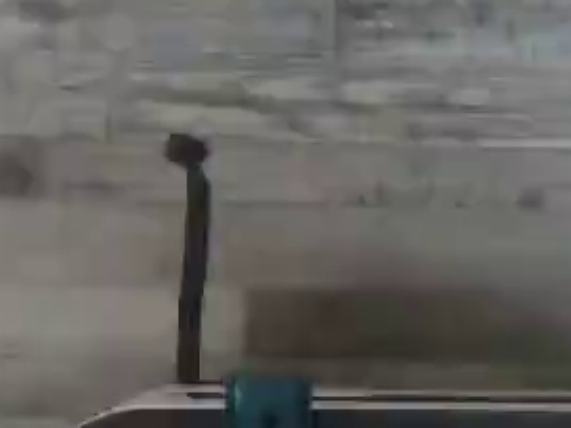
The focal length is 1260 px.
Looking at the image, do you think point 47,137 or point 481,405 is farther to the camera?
point 47,137

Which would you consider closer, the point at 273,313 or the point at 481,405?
the point at 481,405

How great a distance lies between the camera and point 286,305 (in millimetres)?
993

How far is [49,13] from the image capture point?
3.345 ft

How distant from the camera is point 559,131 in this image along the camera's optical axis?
96.9 cm

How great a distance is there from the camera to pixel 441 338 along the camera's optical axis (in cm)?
97.7

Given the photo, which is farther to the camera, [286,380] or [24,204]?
[24,204]

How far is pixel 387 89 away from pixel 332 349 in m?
0.208

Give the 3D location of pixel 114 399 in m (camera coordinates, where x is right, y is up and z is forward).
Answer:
(-0.133, -0.145, 1.007)

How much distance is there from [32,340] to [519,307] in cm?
38.2

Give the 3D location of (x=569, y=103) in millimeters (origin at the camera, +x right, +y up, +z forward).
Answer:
(221, 86, 969)

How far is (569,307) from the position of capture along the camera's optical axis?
0.966 m

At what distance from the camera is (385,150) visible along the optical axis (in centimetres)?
98.5

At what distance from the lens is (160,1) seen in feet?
3.311

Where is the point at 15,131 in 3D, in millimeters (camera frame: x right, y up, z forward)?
(-210, 65, 1021)

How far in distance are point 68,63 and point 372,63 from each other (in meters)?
0.239

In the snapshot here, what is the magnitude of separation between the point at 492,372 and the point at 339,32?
29.1cm

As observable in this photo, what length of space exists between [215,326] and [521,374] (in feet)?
0.796

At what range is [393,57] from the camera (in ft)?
3.233

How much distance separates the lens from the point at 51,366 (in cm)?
101.4

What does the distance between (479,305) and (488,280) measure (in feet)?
0.068
